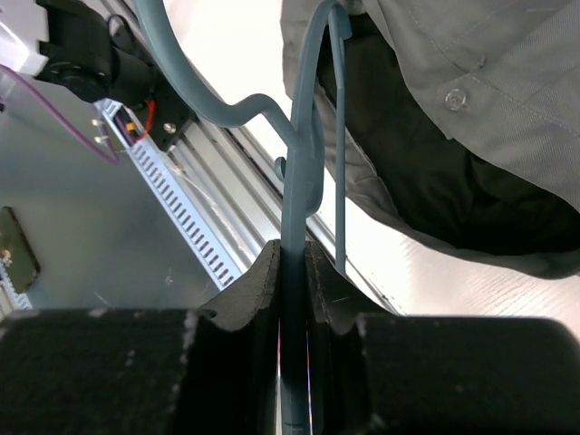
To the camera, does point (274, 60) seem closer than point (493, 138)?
No

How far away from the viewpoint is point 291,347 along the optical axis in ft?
0.39

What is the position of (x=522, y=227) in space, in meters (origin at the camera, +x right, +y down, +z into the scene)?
(0.200, 0.016, 0.299)

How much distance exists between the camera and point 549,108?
24.5 centimetres

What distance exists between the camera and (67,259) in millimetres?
589

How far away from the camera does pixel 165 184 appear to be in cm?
49.2

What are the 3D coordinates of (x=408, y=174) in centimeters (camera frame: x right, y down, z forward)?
(10.9, -3.4, 33.6)

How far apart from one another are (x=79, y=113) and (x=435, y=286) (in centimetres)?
61.0

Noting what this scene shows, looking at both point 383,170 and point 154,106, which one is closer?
point 383,170

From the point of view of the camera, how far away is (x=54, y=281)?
1.979ft

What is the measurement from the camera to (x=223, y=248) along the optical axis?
0.45 meters

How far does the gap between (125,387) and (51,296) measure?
0.73 metres

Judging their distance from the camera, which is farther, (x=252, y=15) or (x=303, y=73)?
(x=252, y=15)

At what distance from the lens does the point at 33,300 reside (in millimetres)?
633

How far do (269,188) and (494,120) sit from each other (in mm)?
248

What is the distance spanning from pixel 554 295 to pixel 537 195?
0.326ft

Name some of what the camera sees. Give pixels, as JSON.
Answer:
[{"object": "skirt", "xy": [471, 100]}]

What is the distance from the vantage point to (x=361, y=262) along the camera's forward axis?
0.38 m
